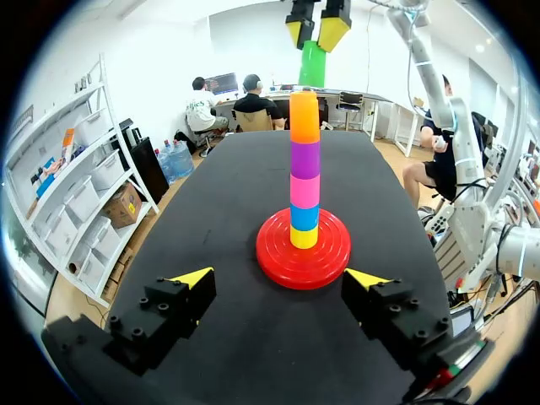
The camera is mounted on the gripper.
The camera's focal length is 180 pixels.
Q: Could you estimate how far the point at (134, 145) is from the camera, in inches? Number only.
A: 48.5
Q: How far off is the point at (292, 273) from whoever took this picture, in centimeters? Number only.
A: 25.5
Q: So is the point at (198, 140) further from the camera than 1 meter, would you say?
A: yes
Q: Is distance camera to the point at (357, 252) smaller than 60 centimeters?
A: yes
